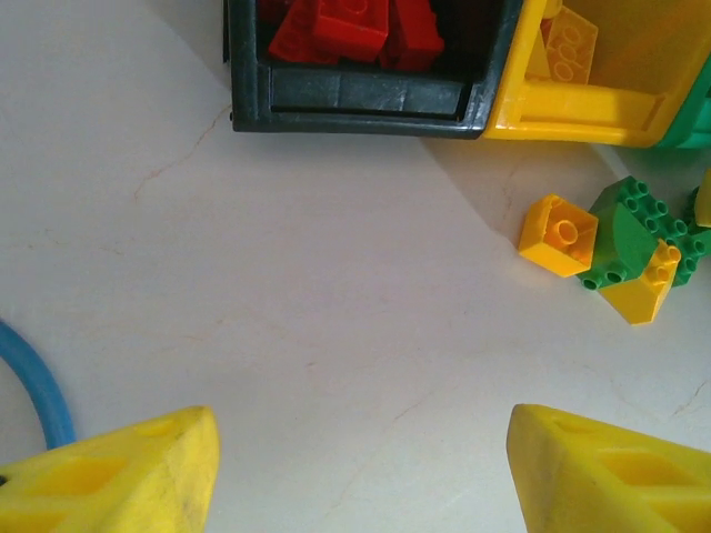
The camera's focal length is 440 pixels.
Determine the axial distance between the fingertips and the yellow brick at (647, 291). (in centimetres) 13.0 cm
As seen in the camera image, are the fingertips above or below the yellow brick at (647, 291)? below
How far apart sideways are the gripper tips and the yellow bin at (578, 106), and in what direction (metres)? 0.113 m to the right
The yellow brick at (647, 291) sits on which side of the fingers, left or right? right
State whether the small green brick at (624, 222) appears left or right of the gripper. right
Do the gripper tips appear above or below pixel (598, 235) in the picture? below
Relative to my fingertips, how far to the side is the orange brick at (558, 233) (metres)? 0.102 m to the right
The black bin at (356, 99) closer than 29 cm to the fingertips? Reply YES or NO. YES
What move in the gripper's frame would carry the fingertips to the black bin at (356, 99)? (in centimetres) 0.3 cm to the left, then 5.5 cm up, then 13.4 cm forward
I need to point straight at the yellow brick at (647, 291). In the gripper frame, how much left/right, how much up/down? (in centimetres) 14.9 cm to the right, then 3.8 cm down
